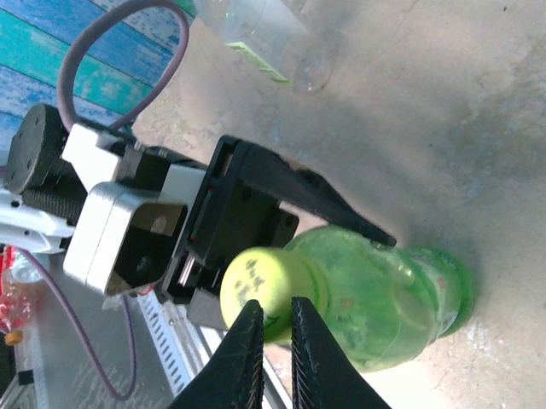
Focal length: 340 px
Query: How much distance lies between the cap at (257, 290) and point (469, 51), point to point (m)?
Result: ~0.304 m
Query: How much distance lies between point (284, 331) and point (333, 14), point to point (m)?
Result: ~0.401 m
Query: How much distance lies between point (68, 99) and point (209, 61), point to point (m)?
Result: ~0.409 m
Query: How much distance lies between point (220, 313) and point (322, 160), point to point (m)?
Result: ~0.232 m
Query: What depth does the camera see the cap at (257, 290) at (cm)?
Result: ~10.1 cm
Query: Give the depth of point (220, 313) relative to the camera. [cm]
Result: ~16.9 cm
